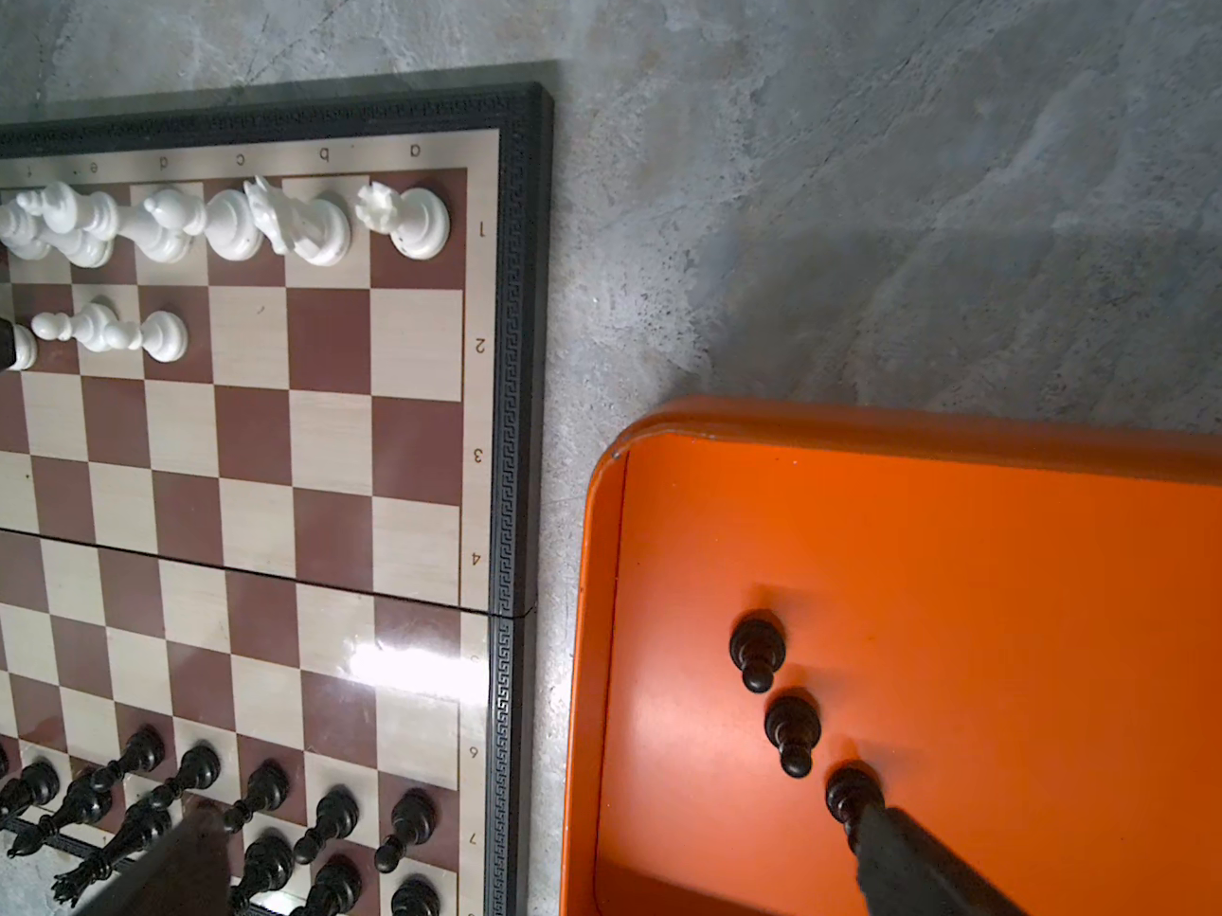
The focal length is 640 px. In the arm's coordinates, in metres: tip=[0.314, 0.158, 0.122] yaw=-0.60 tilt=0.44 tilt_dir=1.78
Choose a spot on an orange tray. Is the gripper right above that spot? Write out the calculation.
Orange tray: pixel (1080, 530)
Going straight down, the gripper lands at: (646, 594)
Gap right in the image: about 0.108 m
Gap up in the image: about 0.028 m
Image right, in the arm's axes = (cos(yaw), sin(yaw)) = (cos(-0.60), sin(-0.60)) = (0.825, -0.565)
Image up, in the arm's axes = (-sin(yaw), cos(yaw)) = (0.565, 0.825)
Move = gap right * image right + gap up * image up = 0.108 * (0.825, -0.565) + 0.028 * (0.565, 0.825) = (0.105, -0.038) m
Goal = tip + move = (0.314, 0.158) + (0.105, -0.038) = (0.419, 0.120) m
Distance to move = sqrt(0.105^2 + (-0.038)^2) = 0.112 m
Lined up (within 0.02 m)? 0.112 >= 0.02, so no
